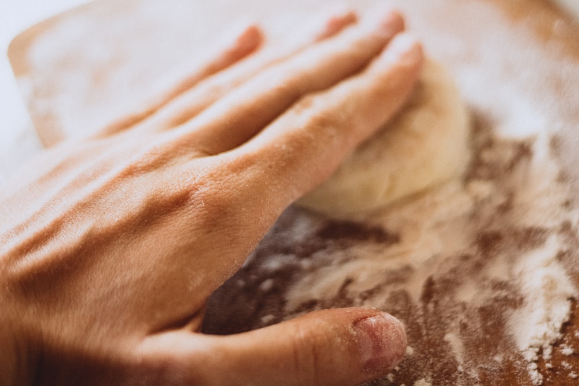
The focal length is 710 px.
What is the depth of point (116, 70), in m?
0.356
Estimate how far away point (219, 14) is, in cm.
38.5
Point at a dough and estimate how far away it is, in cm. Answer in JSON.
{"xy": [402, 151], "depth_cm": 28.4}
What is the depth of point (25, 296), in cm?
21.7
